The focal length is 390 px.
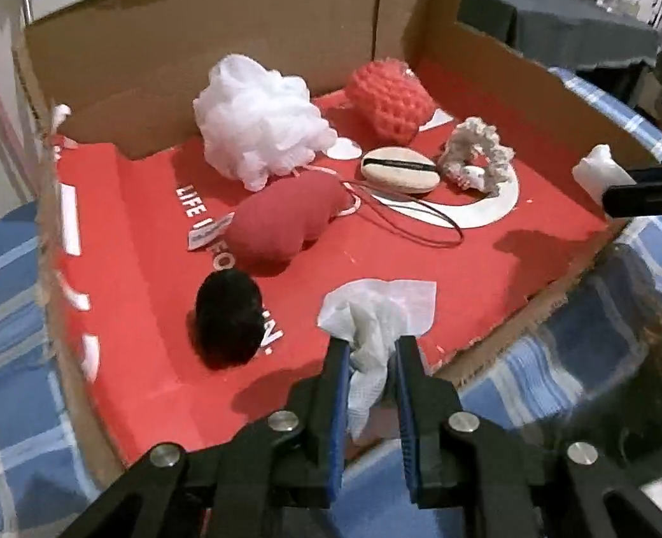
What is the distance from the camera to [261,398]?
6.76 inches

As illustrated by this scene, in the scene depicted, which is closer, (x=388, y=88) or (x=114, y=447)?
(x=114, y=447)

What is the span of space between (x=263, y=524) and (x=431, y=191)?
24.3cm

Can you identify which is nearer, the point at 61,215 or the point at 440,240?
the point at 61,215

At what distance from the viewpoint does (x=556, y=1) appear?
769 millimetres

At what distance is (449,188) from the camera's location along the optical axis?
0.266 meters

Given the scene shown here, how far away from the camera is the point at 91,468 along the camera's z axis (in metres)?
0.095

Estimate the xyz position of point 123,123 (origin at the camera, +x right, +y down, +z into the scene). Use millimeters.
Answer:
(-157, -104, 248)

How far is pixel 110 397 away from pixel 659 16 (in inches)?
96.07

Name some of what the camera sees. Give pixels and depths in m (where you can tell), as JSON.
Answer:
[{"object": "cream scrunchie", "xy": [474, 156], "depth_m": 0.260}, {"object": "crumpled white tissue", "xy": [370, 324], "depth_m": 0.124}, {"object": "red foam net", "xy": [388, 104]}, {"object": "red soft pouch", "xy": [284, 220], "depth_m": 0.203}, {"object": "white bath loofah", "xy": [260, 120], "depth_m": 0.217}, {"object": "dark cluttered table", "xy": [563, 9], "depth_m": 0.695}]

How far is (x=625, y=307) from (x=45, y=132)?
391 mm

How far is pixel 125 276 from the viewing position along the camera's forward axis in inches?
7.29

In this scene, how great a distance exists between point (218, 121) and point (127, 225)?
8.2 centimetres

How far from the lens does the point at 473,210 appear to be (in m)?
0.252

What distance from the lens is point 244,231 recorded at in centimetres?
19.8

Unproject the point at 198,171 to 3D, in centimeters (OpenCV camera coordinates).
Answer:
(-9.8, -7.0, 26.9)

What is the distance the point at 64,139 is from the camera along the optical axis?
0.220 meters

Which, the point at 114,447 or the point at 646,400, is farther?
the point at 646,400
